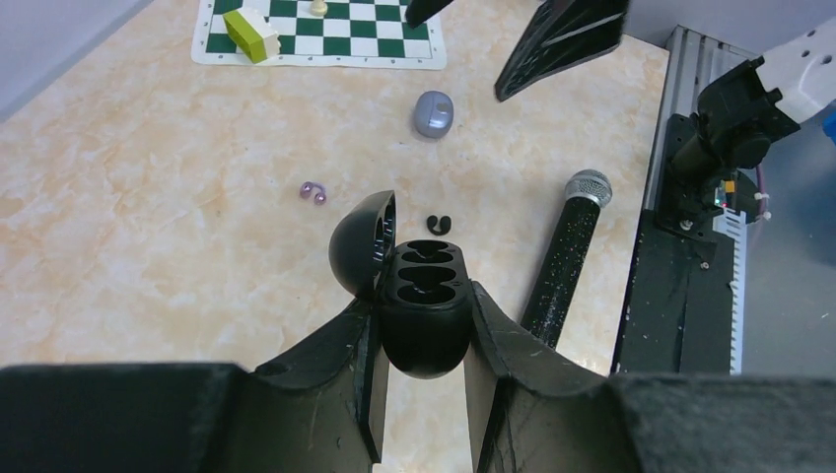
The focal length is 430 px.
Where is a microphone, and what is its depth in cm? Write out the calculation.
Position in the image: (588, 186)
Opposite edges: (547, 249), (582, 262)
Size in the image = sqrt((582 - 547)^2 + (262 - 249)^2) = 37 px
Physical size ≈ 3.8 cm
Distance from the camera = focal length * physical size / size in the image = 430 * 3.8 / 37 = 44.2 cm
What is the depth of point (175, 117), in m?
0.497
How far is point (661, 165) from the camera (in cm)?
55.3
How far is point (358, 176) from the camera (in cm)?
49.2
